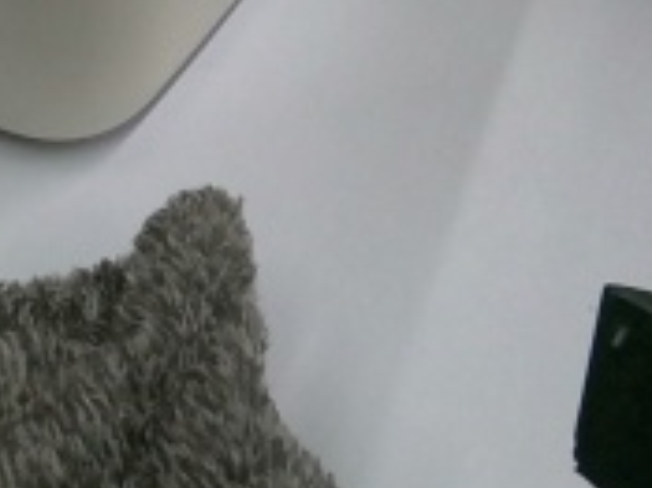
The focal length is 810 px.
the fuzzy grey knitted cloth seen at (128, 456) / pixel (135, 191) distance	4.3 inches.
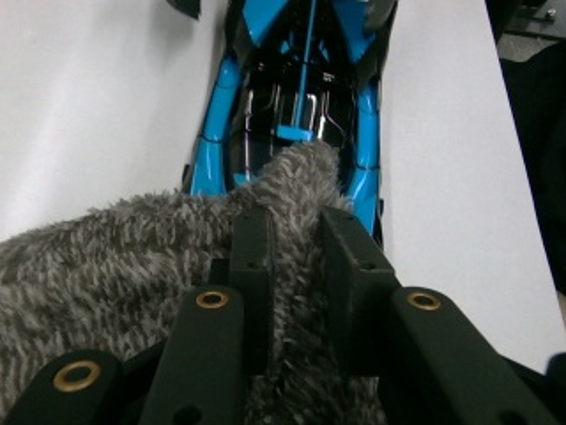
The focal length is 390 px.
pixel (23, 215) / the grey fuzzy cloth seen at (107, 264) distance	2.7 inches.
